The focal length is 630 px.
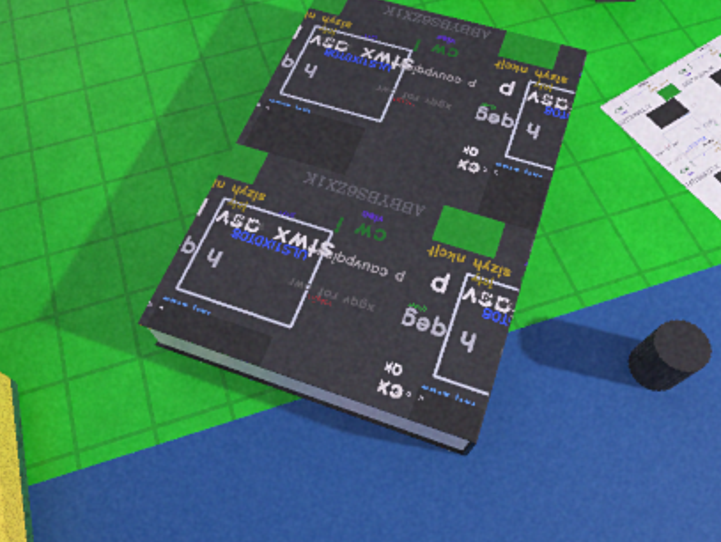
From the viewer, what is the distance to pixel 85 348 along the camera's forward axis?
0.313 meters

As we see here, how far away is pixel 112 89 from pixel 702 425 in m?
0.377

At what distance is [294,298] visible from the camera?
0.968ft

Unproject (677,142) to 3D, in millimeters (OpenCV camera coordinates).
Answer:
(184, -74, 374)

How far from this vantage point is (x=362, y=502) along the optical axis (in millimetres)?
280

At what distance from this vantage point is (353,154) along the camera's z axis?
0.334m

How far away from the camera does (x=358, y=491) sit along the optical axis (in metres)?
0.282

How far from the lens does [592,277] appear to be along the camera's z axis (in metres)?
0.334

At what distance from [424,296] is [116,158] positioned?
7.95 inches

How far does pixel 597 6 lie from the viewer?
426 mm

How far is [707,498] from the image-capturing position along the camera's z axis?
0.282m

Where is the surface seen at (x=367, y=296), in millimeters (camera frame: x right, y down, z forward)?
(3, 13, 296)

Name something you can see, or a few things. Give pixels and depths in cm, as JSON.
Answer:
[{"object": "cap", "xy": [670, 355], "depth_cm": 28.2}, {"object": "book", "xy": [376, 216], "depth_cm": 31.6}]
